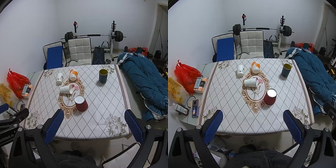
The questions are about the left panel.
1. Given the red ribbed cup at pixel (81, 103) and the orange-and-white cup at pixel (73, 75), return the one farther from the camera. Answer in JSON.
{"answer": "orange-and-white cup"}
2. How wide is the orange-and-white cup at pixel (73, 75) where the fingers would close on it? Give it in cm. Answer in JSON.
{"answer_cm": 7.3}
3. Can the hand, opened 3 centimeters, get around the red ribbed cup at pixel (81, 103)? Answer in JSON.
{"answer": false}
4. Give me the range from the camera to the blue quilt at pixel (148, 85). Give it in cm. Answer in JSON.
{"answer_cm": 105.6}
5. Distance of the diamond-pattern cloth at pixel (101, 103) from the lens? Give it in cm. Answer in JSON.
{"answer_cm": 58.1}
